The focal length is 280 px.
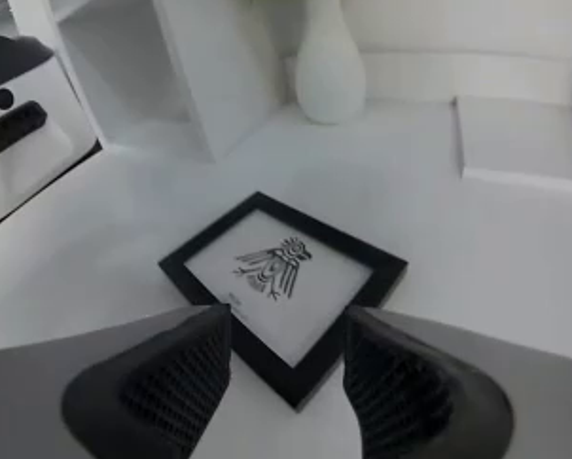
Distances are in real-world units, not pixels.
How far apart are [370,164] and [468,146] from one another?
110mm

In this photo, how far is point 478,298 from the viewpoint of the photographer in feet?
0.57

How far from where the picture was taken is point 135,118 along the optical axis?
502 mm

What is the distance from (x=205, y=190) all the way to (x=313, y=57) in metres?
0.22

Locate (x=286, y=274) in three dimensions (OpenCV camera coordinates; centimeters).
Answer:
(0.1, 3.4, 22.1)

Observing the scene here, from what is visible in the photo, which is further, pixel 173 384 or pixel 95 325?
pixel 95 325

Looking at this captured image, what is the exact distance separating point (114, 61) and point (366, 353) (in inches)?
22.96

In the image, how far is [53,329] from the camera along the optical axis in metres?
0.21

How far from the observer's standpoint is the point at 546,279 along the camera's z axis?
16.6 centimetres

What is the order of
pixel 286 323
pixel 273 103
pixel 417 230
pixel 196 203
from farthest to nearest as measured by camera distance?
pixel 273 103
pixel 196 203
pixel 417 230
pixel 286 323

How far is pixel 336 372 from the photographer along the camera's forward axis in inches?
6.48

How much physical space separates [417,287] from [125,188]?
1.181ft

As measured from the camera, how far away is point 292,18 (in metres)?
0.38

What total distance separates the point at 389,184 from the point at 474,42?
26.7 centimetres

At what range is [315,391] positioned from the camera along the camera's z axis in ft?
0.52

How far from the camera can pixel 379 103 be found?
1.342ft

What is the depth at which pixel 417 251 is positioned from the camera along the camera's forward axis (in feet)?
0.69

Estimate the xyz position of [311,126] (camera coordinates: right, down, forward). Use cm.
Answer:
(3.7, -14.7, 39.0)

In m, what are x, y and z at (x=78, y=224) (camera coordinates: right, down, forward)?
(-0.258, 0.004, 0.316)

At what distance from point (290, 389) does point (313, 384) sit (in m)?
0.01

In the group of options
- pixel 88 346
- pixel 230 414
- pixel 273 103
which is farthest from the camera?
pixel 273 103

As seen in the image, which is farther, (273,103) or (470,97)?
(273,103)

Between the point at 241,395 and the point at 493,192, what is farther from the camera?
the point at 493,192
